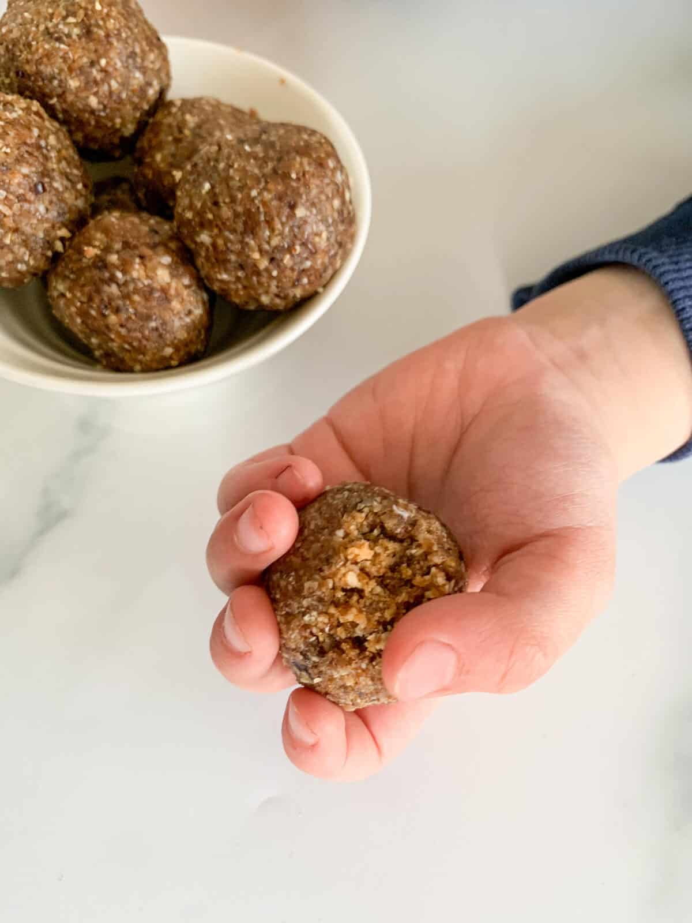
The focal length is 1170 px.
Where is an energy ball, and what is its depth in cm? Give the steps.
Position in the image: (357, 587)
Opposite edges: (309, 685), (399, 498)
Span in pixels = sqrt((399 - 309)^2 + (685 - 498)^2) = 208 px
Real span: about 3.2 cm
Depth = focal length * real span / span in pixels = 1170 * 3.2 / 208 = 18.0 cm
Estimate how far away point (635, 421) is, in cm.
22.5
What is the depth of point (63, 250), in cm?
21.0
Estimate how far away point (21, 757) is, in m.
0.213
